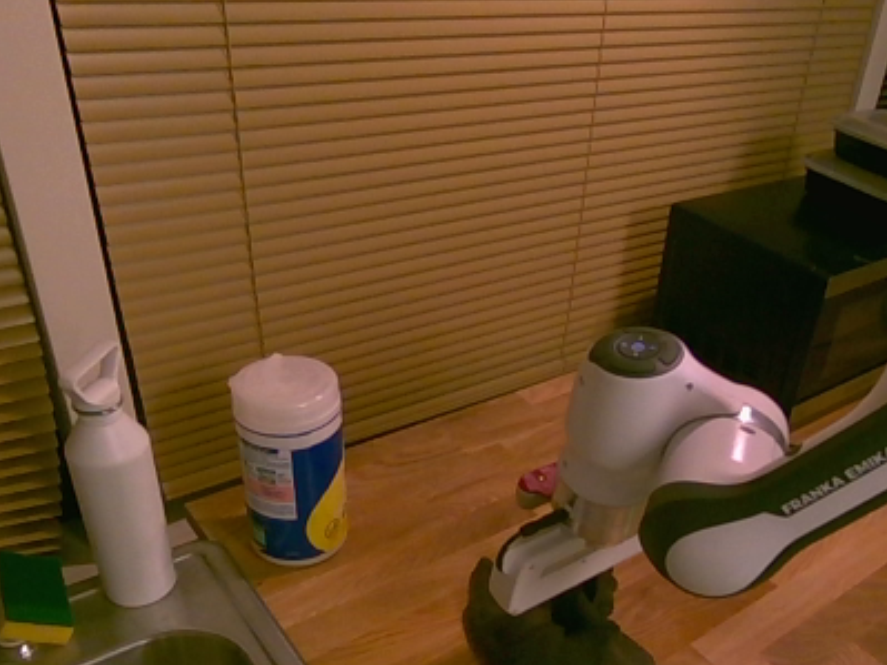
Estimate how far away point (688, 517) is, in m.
0.60
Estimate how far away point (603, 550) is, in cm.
79.4
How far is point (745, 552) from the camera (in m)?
0.60
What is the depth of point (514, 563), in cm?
74.8
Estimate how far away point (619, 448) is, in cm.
67.6
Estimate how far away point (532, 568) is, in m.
0.74
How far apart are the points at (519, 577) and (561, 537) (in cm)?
4.9
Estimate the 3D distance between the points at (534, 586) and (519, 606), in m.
0.02
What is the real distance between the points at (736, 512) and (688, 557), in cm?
4.8
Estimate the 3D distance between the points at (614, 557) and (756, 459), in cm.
21.8
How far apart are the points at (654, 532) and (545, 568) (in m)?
0.16
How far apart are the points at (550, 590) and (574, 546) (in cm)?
5.3
